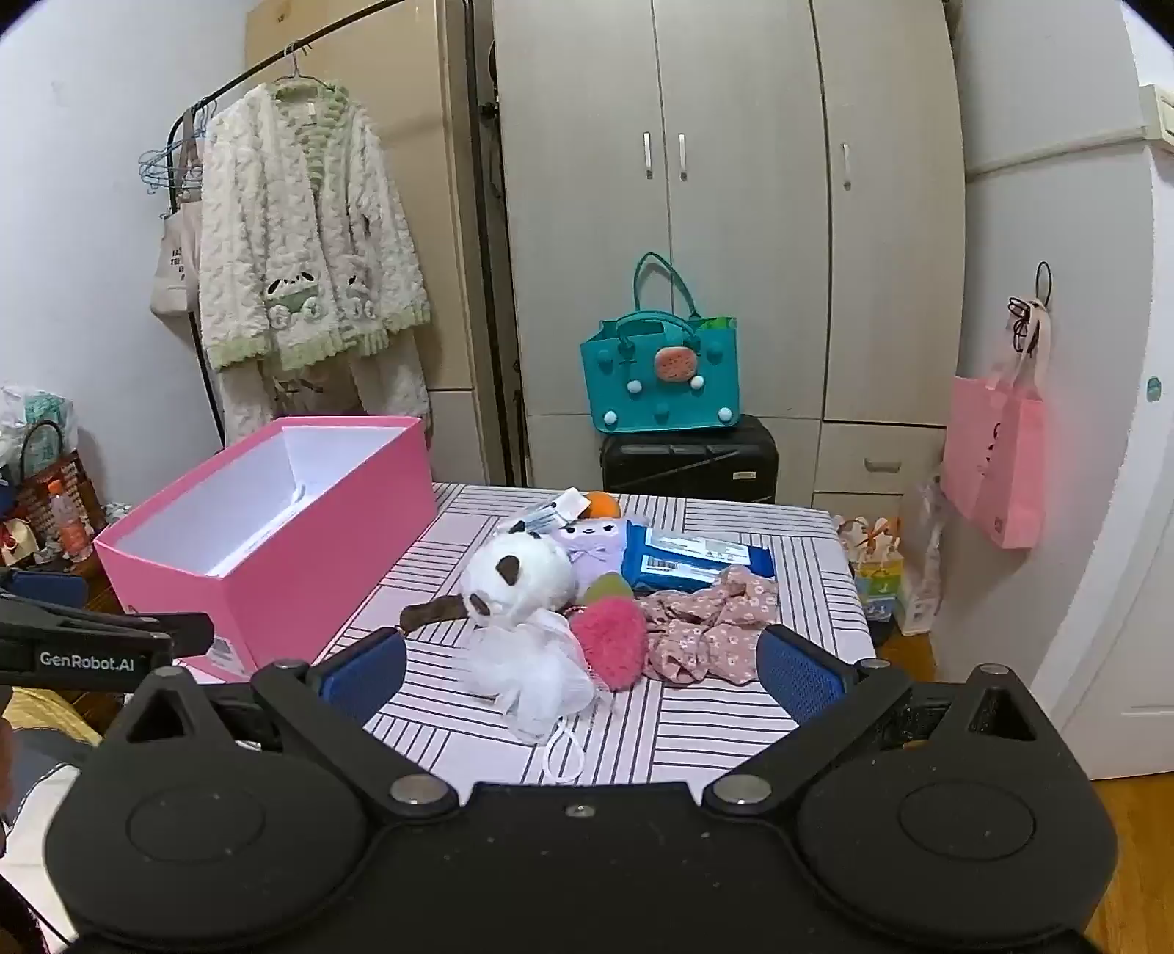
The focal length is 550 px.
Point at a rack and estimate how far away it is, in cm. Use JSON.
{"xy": [470, 71], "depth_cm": 108.4}
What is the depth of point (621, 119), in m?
0.935
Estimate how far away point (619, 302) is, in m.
1.131
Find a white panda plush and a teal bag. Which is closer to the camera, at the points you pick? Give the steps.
White panda plush: at (519, 574), depth ≈ 36.5 cm
Teal bag: at (654, 369), depth ≈ 99.7 cm
Comparison: 36.5 < 99.7
Answer: white panda plush
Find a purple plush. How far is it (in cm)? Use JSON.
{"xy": [593, 544], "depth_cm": 44.4}
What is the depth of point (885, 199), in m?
0.907
